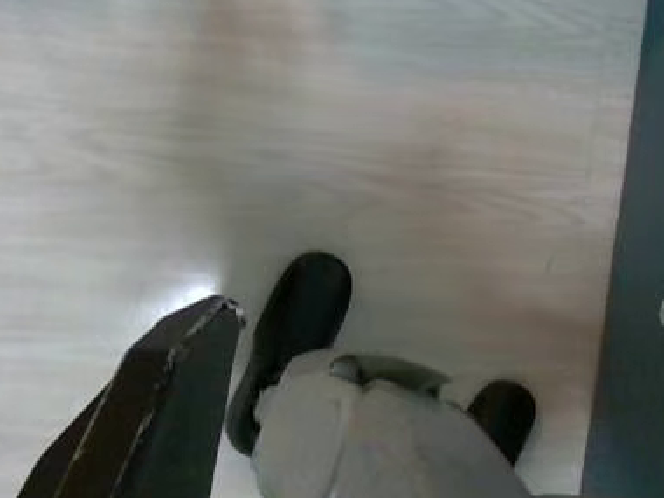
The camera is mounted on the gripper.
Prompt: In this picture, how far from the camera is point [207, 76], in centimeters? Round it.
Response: About 64 centimeters.

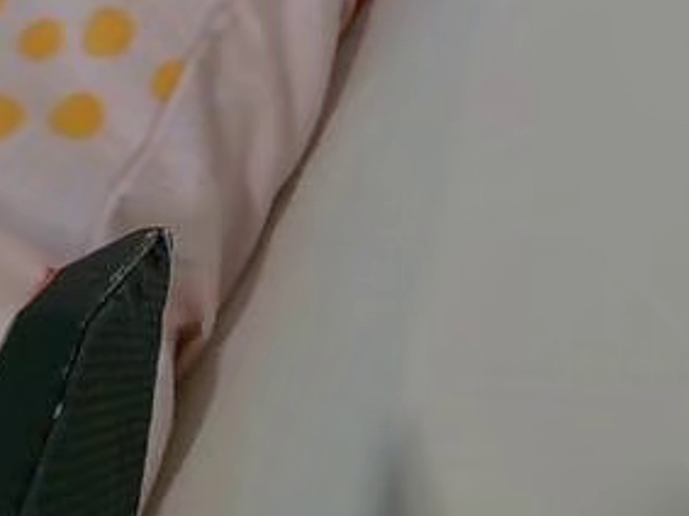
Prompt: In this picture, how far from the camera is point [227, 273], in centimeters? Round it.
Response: About 28 centimeters.

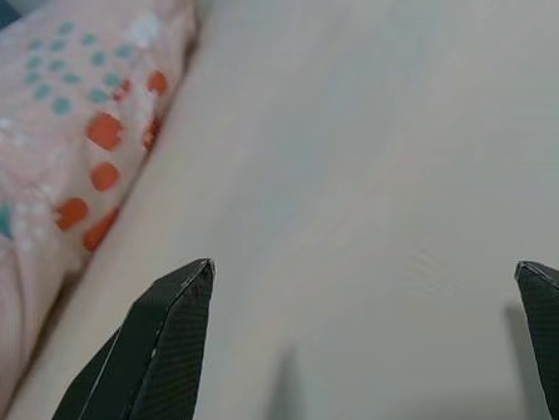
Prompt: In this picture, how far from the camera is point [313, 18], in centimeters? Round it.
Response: About 37 centimeters.

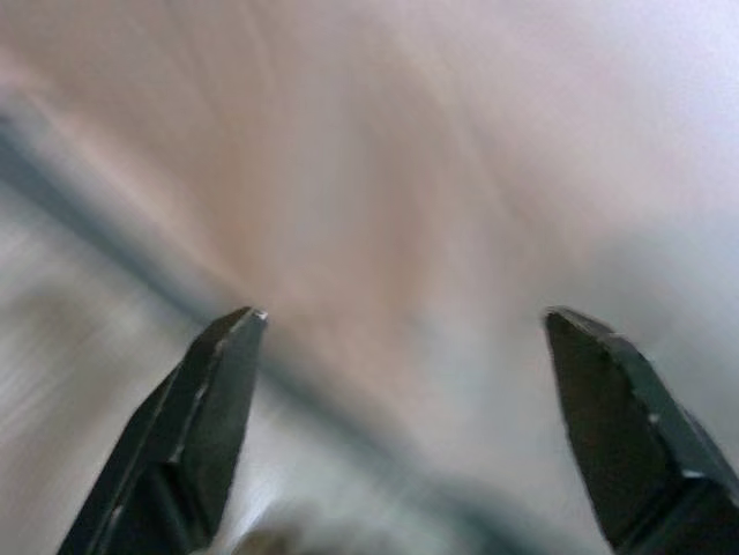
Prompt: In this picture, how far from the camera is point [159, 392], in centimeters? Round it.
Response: About 8 centimeters.

